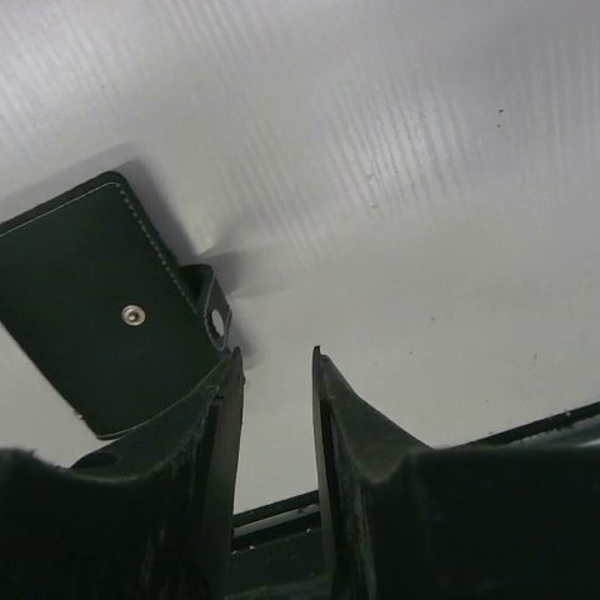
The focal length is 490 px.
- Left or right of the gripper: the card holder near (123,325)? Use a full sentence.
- To reach the card holder near (123,325), the hand has to go left.
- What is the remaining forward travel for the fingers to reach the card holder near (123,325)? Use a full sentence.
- The card holder near (123,325) lies ahead of the gripper tips, along the gripper axis, by 3.9 cm.
